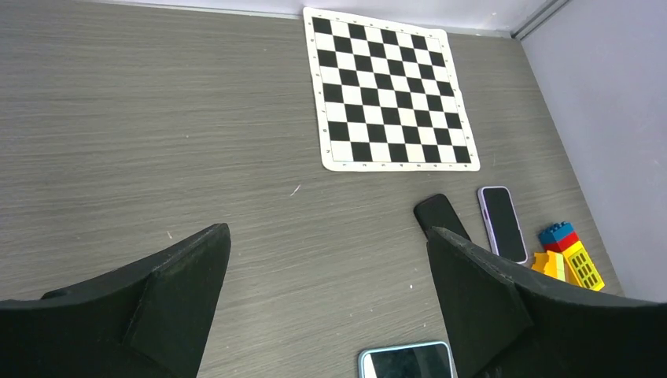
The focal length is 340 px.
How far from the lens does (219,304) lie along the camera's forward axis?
44.2 cm

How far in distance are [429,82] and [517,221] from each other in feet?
1.08

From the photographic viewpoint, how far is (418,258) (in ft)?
1.86

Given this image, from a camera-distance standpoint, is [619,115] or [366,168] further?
[619,115]

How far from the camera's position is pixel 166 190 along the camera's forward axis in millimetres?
461

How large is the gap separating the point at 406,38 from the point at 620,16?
0.44 metres

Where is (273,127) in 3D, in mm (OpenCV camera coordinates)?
(-97, -99, 546)

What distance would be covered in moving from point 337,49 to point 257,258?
16.36 inches

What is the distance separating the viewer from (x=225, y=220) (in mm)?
476

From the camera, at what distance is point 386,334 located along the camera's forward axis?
50.9 cm

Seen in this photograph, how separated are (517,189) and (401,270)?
33.8 cm

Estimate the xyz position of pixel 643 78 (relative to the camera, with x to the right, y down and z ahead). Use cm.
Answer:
(62.5, -22.4, 67.7)

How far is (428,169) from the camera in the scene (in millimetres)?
631

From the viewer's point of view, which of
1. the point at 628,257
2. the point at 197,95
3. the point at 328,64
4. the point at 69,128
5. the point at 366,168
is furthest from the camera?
the point at 628,257

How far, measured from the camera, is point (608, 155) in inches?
29.40

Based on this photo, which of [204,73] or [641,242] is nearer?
[204,73]

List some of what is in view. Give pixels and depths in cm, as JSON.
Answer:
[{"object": "black phone", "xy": [440, 213], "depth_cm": 60.2}, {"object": "purple-cased phone", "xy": [503, 224], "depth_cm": 64.3}, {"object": "blue-cased phone", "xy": [409, 362], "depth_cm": 49.8}]

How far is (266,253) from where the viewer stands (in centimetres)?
48.3
